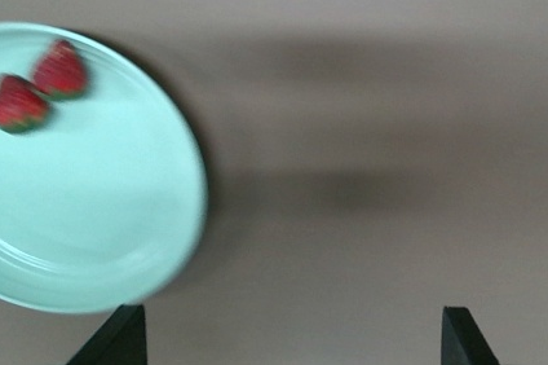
1. Does the TCP fall short of the mint-green plate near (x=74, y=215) after 10cm along its heading? True or false?
True.
2. Give the lateral move that would center the gripper on the mint-green plate. Answer in cm.
left: 16.6
